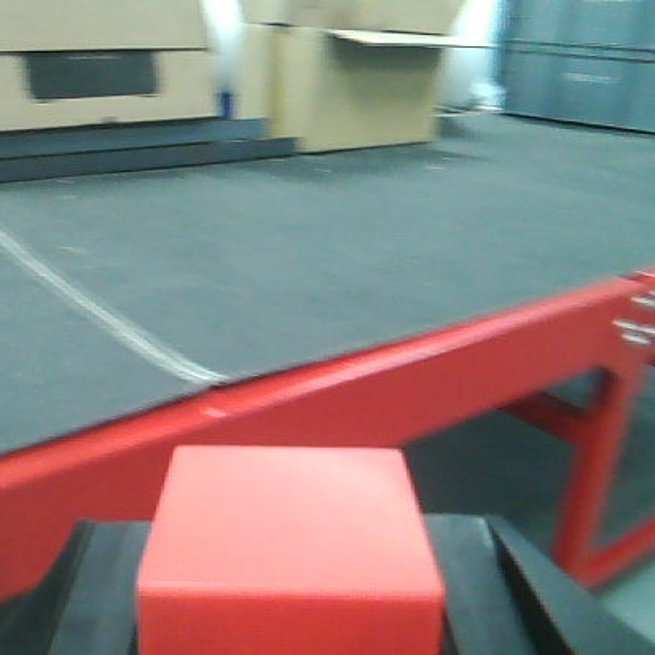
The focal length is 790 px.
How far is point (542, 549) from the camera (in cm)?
207.7
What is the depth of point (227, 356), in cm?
74.3
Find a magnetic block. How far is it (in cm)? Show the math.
Pixel: (290, 596)
Edges: (139, 606), (443, 606)
Size in the image = 443 − 139 = 304 px
Actual size ≈ 3.4 cm
Depth = focal length × actual size ÷ size in the image = 790 × 3.4 ÷ 304 = 8.8 cm
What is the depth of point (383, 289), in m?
0.936
